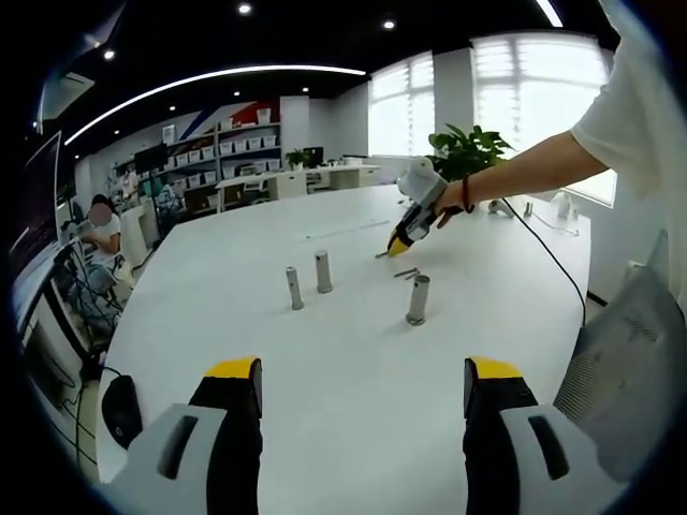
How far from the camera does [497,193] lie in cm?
32.0

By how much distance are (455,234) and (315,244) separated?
0.378m

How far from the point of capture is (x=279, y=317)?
300 mm

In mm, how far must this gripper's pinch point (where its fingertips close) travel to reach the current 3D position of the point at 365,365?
126

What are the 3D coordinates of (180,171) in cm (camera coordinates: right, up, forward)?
(-399.7, 202.3, 359.6)

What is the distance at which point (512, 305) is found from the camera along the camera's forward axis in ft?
0.994

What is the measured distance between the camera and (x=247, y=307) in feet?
1.032

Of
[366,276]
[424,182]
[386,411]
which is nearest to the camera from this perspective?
[386,411]

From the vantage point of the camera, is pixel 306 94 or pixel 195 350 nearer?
pixel 195 350

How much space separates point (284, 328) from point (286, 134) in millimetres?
5567

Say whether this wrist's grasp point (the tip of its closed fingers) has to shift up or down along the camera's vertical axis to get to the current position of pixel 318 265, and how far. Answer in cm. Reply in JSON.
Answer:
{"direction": "up", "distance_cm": 5.2}

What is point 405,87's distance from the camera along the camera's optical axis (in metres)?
2.919

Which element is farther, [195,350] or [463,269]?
[463,269]

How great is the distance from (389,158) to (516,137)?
7.778 ft

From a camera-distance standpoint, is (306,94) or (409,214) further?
(306,94)

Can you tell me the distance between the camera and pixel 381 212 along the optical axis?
780mm

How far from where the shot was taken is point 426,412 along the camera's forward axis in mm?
171

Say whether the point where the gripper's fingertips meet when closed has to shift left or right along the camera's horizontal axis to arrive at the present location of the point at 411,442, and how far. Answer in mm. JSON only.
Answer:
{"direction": "right", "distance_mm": 42}

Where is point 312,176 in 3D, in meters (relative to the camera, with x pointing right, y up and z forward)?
(-0.947, 1.739, 4.348)

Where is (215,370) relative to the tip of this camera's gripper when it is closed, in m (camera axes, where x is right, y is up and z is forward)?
(-0.071, 0.007, -0.035)

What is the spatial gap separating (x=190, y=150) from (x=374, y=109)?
13.641 feet

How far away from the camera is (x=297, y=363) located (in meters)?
0.229

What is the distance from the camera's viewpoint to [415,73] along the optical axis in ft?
8.572

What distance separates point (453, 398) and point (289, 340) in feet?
0.657

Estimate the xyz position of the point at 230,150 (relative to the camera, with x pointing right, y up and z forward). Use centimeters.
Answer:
(-287.4, 246.7, 401.3)

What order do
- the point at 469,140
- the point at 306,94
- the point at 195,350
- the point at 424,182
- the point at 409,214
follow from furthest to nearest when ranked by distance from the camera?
the point at 306,94 → the point at 469,140 → the point at 409,214 → the point at 424,182 → the point at 195,350

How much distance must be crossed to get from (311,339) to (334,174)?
4086mm
